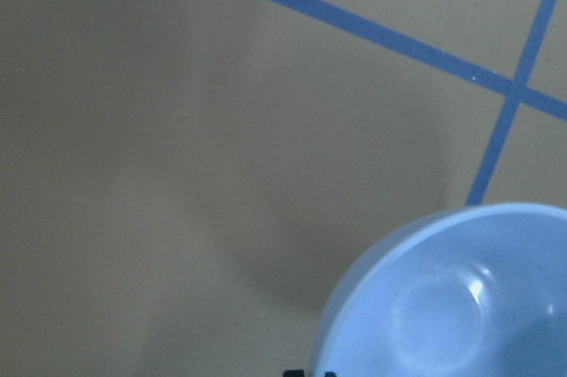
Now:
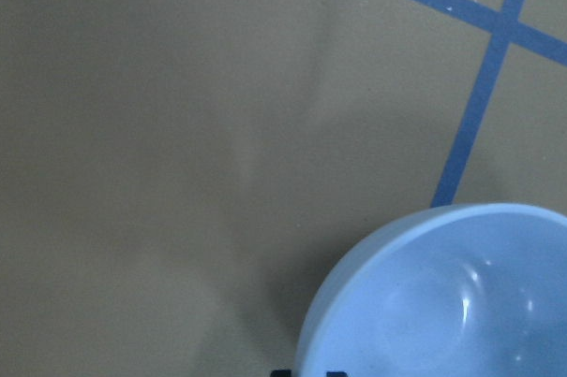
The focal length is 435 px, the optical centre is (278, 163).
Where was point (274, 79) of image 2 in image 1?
[339, 134]
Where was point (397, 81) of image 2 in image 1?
[433, 134]
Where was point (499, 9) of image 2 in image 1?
[512, 78]
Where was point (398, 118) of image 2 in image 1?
[433, 162]
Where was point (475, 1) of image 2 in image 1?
[494, 71]
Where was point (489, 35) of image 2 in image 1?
[504, 97]
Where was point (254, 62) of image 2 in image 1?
[325, 120]
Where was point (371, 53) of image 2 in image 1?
[413, 113]
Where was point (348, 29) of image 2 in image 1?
[396, 94]
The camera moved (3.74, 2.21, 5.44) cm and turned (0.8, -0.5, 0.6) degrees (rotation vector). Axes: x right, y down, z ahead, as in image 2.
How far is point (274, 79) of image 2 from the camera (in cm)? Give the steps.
Same point in image 1: (339, 134)
Lens distortion: small
With the camera's turn undone = (339, 134) rotated by (-0.8, 0.5, -0.6) degrees = (343, 139)
Parallax in x = 343 - 274 = 69 px
Pixels from centre = 343 - 278 = 65 px
Depth = (focal length × move right - pixels from centre × move ahead) / parallax = (435 × 3.74 - 65 × 5.44) / 69 = (1626.9 - 353.6) / 69 = 1273.3 / 69 = 18.5 cm
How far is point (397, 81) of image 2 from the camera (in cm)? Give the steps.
Same point in image 1: (433, 134)
Lens distortion: small
With the camera's turn undone = (433, 134) rotated by (-0.8, 0.5, -0.6) degrees = (437, 138)
Parallax in y = 138 - 81 = 57 px
Pixels from centre = 138 - 163 = -25 px
Depth = (focal length × move down - pixels from centre × move ahead) / parallax = (435 × 2.21 - (-25) × 5.44) / 57 = (961.35 - (-136)) / 57 = 1097.35 / 57 = 19.3 cm
